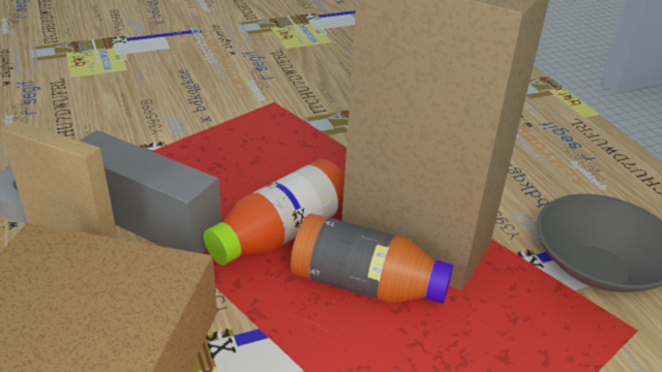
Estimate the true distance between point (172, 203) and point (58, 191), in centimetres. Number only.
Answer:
8.5
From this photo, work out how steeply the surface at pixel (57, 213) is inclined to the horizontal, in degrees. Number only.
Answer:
90
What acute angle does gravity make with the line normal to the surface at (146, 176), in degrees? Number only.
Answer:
0
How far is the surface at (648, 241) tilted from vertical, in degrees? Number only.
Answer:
44
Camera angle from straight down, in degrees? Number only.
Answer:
53
